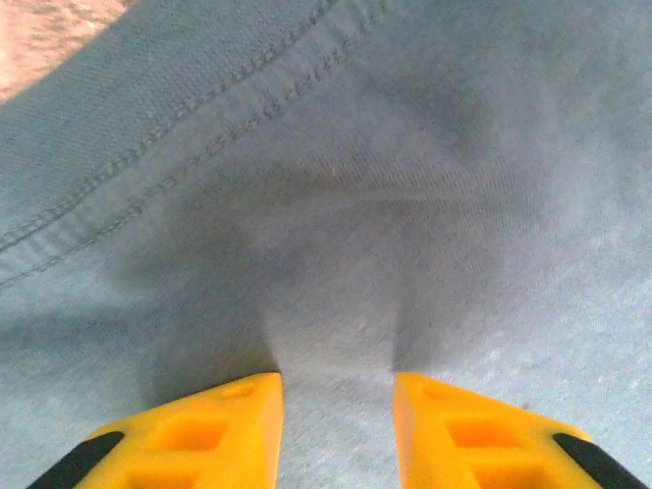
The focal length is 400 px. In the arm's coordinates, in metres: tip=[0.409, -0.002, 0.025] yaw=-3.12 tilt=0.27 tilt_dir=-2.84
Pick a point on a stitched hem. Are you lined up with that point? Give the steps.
Stitched hem: pixel (204, 122)
Where the gripper would land: (329, 377)
Offset right in the image ≈ -0.022 m
Offset up in the image ≈ 0.061 m
Image right, in the arm's axes = (cos(yaw), sin(yaw)) = (cos(-3.12), sin(-3.12)) = (-1.000, -0.022)
Image up, in the arm's axes = (-sin(yaw), cos(yaw)) = (0.022, -1.000)
Move = offset right * image right + offset up * image up = -0.022 * (-1.000, -0.022) + 0.061 * (0.022, -1.000) = (0.023, -0.061) m
New position = tip + move = (0.409, -0.002) + (0.023, -0.061) = (0.432, -0.063) m
Length of the move = sqrt(0.023^2 + (-0.061)^2) = 0.065 m
Lined up (within 0.02 m)? 0.065 >= 0.02, so no
